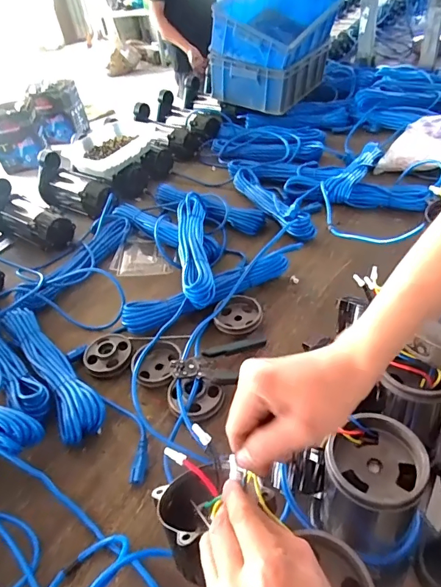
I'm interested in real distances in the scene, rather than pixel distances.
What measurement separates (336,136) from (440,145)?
36.2 cm

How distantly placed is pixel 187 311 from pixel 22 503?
42.1cm

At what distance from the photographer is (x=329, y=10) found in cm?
155.7

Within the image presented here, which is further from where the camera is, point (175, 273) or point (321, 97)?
point (321, 97)

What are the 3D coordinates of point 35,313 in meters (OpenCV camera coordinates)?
(-0.385, 0.040, 0.854)

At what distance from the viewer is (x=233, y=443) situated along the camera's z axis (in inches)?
12.78

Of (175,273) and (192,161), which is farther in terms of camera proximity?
(192,161)

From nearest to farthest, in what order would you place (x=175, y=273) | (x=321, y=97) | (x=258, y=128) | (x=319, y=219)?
(x=175, y=273), (x=319, y=219), (x=258, y=128), (x=321, y=97)

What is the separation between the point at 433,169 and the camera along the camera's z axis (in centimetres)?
109.9

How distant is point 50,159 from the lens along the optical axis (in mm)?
1195

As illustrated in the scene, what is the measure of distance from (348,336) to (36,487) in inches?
20.59

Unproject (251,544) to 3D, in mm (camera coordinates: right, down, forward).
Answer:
(20, 162, 272)

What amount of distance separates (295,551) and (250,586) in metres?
0.048

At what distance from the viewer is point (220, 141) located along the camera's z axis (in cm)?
136.6

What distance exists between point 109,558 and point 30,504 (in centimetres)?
15.4

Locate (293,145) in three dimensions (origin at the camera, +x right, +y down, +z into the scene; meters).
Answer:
(0.229, -0.466, 1.307)

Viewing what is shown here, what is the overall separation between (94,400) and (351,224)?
721 mm

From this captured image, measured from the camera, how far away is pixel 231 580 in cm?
26.6

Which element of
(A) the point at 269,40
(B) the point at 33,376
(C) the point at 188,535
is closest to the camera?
(C) the point at 188,535

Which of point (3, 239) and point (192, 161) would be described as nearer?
point (3, 239)

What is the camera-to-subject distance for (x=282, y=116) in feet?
4.831

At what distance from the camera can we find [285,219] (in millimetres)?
958

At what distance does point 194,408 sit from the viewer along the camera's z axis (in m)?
0.647
